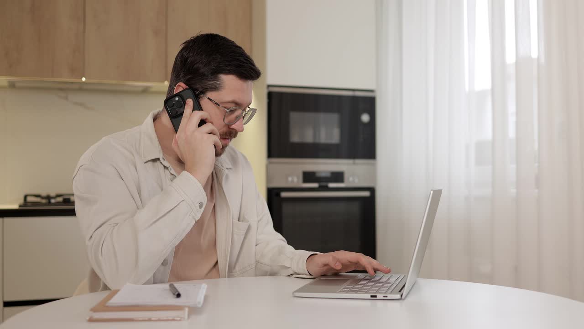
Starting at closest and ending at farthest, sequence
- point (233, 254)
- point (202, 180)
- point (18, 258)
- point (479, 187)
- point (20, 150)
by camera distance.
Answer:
1. point (202, 180)
2. point (233, 254)
3. point (479, 187)
4. point (18, 258)
5. point (20, 150)

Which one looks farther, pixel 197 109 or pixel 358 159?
pixel 358 159

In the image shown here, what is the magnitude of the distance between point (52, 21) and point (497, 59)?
2583mm

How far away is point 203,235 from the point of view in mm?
1474

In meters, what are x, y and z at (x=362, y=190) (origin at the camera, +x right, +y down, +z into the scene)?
(0.43, 0.16, 3.11)

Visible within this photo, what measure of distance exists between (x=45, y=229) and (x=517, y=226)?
245 centimetres

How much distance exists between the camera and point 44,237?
2873 mm

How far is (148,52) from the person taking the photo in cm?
327

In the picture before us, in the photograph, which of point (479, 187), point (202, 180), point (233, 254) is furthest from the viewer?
point (479, 187)

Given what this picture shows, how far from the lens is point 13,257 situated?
2.83 m

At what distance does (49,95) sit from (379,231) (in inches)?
92.9

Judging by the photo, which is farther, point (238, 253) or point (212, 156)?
point (238, 253)

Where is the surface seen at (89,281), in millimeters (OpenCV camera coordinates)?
(-530, 305, 1332)

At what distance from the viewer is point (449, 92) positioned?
8.20 feet

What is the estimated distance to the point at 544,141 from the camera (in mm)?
1868

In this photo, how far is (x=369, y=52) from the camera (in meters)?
3.13

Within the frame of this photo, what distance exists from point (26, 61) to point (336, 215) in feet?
6.90

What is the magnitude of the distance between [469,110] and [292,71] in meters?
1.06

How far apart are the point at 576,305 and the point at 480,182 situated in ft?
4.53

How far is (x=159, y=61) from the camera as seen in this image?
328cm

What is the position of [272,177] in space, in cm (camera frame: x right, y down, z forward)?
(-11, 7, 292)

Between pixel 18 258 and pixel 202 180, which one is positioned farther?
pixel 18 258

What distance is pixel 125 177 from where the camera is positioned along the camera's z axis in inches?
51.0
